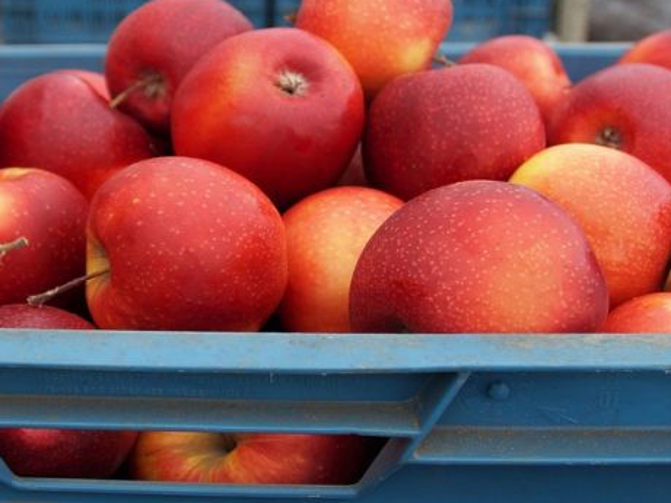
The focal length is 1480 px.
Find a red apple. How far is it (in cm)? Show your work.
Pixel: (477, 266)
Opposite edges: (355, 268), (597, 266)
Size in the image = sqrt((597 - 355)^2 + (268 - 266)^2) = 242 px
True size: about 7.3 cm
Distance from the camera = focal length * true size / size in the image = 1480 * 7.3 / 242 = 44.6 cm
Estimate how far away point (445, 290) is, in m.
0.445
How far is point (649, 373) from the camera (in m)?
0.389
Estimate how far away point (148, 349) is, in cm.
39.1
